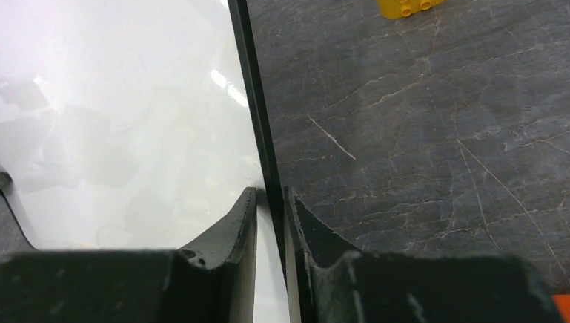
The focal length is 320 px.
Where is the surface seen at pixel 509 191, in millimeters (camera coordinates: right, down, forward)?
(139, 19, 201)

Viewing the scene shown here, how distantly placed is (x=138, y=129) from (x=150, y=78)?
0.036 metres

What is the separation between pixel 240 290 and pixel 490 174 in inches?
7.92

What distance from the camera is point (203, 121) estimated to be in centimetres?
15.3

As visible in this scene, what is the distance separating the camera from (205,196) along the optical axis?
17.3 cm

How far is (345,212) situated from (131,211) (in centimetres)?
15.6

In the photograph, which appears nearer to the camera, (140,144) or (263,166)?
(263,166)

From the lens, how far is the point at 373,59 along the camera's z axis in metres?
0.291

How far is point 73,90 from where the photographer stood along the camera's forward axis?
20.1cm

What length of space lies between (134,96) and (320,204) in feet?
0.519

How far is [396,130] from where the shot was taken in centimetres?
25.4

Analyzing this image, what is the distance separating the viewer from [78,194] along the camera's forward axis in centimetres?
26.0

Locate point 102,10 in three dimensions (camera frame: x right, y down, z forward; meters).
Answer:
(-0.093, -0.076, 0.157)

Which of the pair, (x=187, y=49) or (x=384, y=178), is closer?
(x=187, y=49)

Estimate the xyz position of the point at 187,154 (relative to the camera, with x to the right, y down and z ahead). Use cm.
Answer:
(-5.1, -0.4, 16.7)

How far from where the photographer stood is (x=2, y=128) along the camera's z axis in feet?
0.962

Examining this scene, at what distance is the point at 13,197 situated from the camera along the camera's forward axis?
1.183ft

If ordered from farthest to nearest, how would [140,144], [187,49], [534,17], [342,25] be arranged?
[342,25] → [534,17] → [140,144] → [187,49]

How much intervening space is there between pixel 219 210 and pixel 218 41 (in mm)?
86

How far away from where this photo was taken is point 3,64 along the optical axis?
0.238 m

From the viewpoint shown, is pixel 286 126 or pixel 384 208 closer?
pixel 384 208

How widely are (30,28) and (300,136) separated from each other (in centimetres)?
21.4

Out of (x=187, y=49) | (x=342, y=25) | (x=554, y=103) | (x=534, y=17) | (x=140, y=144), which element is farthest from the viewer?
(x=342, y=25)
